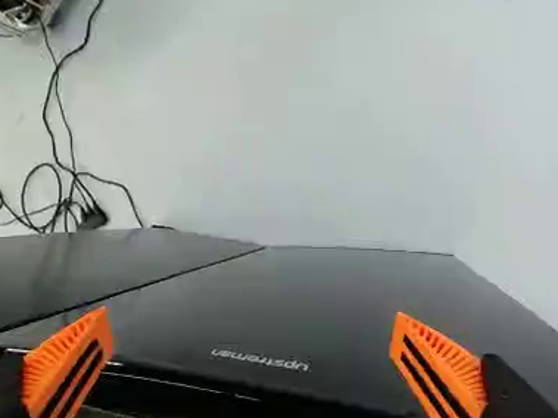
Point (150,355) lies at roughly 21.7cm from the camera.
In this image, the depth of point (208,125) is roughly 105.9cm.
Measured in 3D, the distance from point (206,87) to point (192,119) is 10.3cm.
